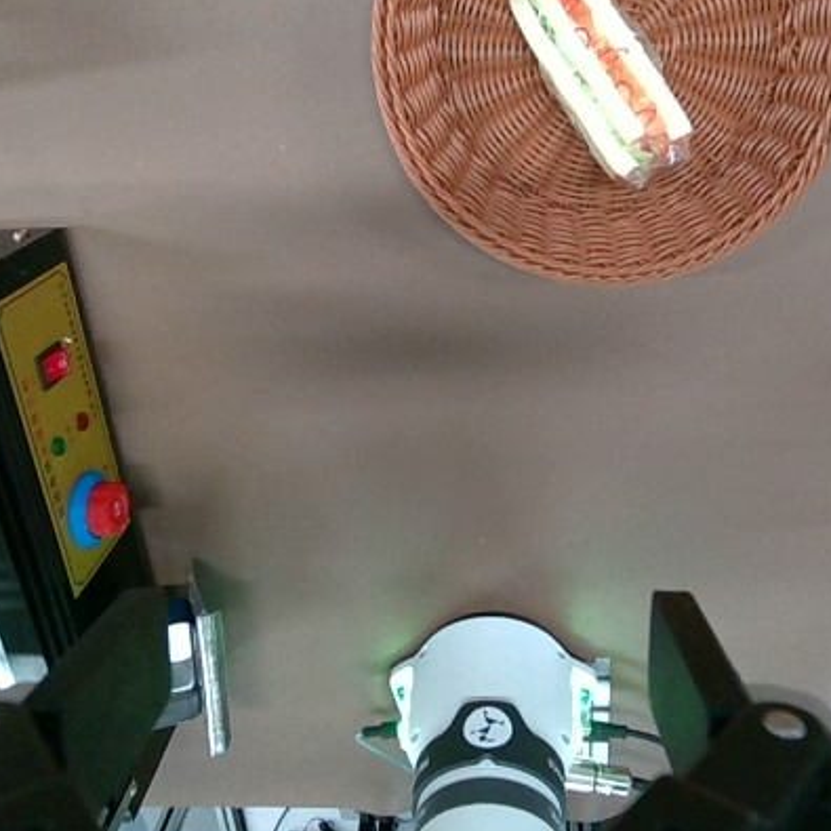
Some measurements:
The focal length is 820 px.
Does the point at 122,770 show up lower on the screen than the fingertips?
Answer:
Yes.
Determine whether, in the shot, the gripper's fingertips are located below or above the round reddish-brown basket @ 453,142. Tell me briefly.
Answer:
The gripper's fingertips appear below the round reddish-brown basket @ 453,142 in the shot.
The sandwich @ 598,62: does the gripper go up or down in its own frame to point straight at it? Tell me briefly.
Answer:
Move up.
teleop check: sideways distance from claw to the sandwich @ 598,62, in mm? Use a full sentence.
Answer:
Seen from the wrist camera, the sandwich @ 598,62 is offset from the fingertips by 81mm right.
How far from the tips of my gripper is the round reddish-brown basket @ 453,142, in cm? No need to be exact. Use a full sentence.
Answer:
The gap between the jaw tips and the round reddish-brown basket @ 453,142 is about 42cm.
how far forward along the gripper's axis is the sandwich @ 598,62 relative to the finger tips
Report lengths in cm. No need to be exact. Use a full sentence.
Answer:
The axial distance from the jaws to the sandwich @ 598,62 is 32cm.
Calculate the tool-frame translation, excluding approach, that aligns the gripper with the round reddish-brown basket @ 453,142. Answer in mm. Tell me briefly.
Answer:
Go 1mm left and 119mm up.
